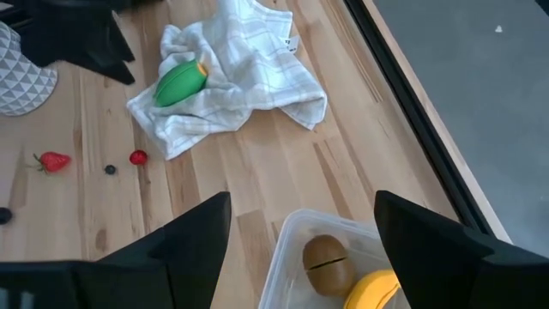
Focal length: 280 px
Q1. For a robot that picked up the yellow banana, which way would it carry it to reach the white checked cloth @ (260, 80), left or right in the frame?
A1. Left

Q2. Should the robot move its gripper left or right to line up with the brown kiwi-like ball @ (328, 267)?
A2. Right

Q3. would the gripper's fingertips end up beyond the white checked cloth @ (260, 80) after going 0.4 m forward?
A3. Yes

